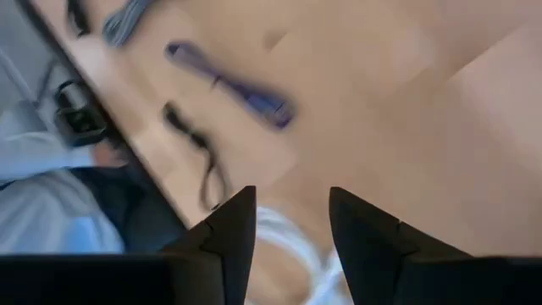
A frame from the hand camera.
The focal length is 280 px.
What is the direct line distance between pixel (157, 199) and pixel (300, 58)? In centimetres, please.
26.7 cm
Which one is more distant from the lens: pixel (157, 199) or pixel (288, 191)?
Pixel (157, 199)
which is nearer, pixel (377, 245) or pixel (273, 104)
Pixel (377, 245)
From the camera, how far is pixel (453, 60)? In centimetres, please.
19.3 cm
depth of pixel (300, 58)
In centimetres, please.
24.2 cm
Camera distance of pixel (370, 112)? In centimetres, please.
22.6 cm
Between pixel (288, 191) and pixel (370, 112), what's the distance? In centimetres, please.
11.0 cm
